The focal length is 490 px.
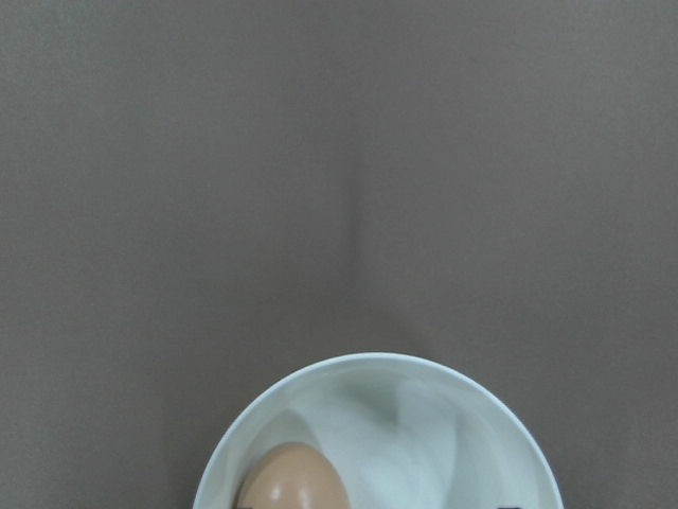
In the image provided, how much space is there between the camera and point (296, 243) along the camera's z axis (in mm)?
210

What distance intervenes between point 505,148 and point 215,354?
15.1 centimetres

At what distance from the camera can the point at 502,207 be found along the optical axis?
208mm

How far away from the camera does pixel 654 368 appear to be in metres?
0.20

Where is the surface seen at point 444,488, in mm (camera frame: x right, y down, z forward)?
(41, 91, 194)

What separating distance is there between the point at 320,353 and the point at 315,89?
0.374ft

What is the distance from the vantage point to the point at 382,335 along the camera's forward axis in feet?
0.67

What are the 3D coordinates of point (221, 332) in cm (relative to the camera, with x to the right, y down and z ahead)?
(-4.9, 3.1, 20.7)

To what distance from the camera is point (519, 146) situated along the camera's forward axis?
0.21 m

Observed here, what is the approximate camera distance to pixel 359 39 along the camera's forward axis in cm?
21.7

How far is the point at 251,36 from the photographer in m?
0.22

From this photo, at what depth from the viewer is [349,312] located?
0.21 m

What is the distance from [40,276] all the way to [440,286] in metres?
0.17

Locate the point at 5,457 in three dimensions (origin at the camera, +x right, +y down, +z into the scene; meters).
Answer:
(-0.140, 0.084, 0.205)

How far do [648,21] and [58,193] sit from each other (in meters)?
0.27

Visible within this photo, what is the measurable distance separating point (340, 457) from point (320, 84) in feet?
0.52

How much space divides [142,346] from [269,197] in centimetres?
8.2

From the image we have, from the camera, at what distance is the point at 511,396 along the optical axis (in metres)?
0.20
